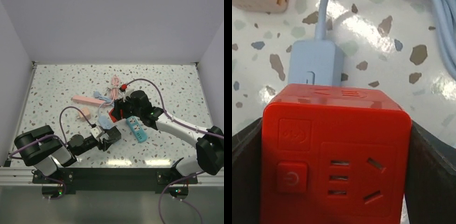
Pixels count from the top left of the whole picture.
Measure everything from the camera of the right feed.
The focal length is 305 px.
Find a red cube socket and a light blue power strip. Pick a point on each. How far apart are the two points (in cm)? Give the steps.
Red cube socket: at (332, 171), depth ~ 11.9 cm
Light blue power strip: at (314, 64), depth ~ 26.9 cm
Offset across the image ~ 5.7 cm
Depth offset = 26.9 - 11.9 = 15.0 cm
Distance = sqrt(offset across the image**2 + depth offset**2) = sqrt(5.7**2 + 15.0**2) = 16.0 cm
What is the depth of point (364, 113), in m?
0.118
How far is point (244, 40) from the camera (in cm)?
32.6
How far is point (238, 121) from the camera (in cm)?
31.8
